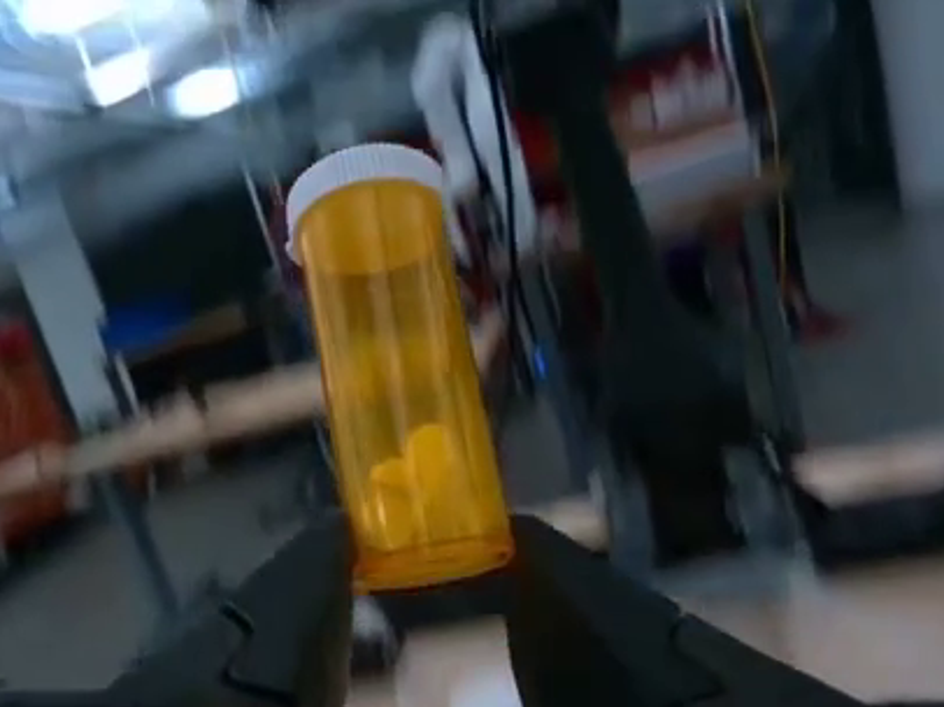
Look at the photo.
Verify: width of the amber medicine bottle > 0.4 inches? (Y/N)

Y.

